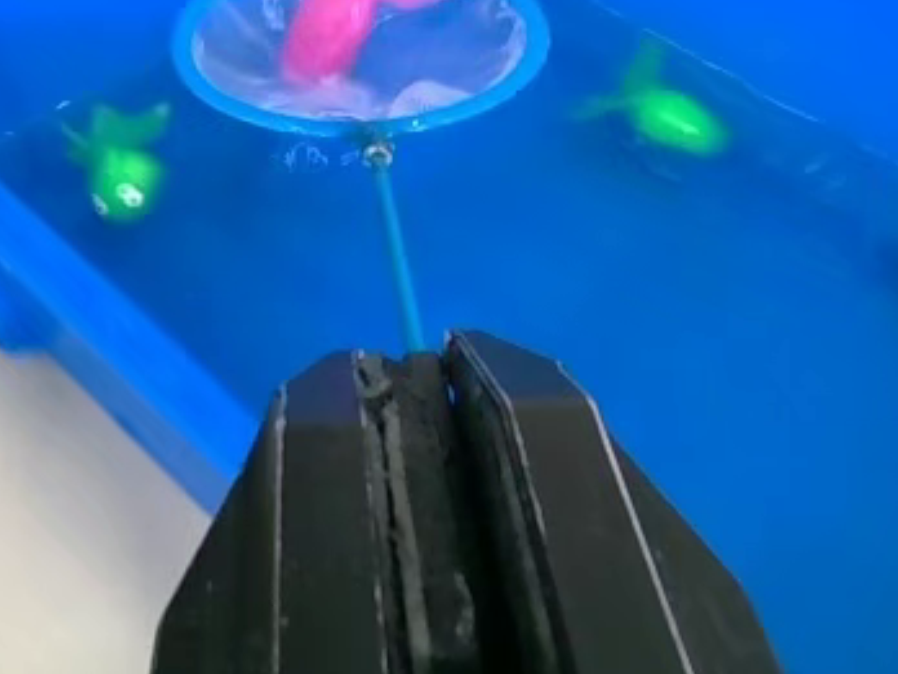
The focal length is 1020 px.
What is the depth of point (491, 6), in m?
0.208
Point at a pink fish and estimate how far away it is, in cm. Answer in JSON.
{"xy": [331, 27], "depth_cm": 21.6}
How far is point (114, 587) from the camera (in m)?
0.224
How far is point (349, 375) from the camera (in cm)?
8.0
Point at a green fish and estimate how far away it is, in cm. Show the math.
Location: (125, 174)
Opposite edges: (76, 162), (161, 162)
Apparent size = 161 - 76 = 85 px
Real size ≈ 2.3 cm
Distance from the camera = focal length × real size / apparent size = 1020 × 2.3 / 85 = 27.6 cm
